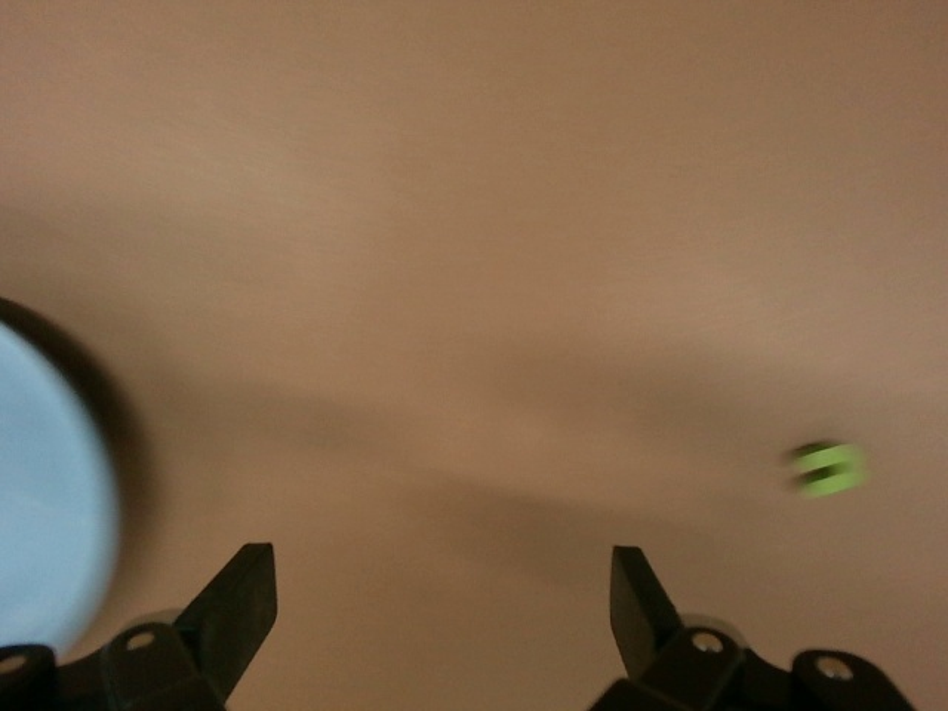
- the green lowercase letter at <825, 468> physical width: 32 mm
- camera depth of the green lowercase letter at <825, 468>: 284 mm
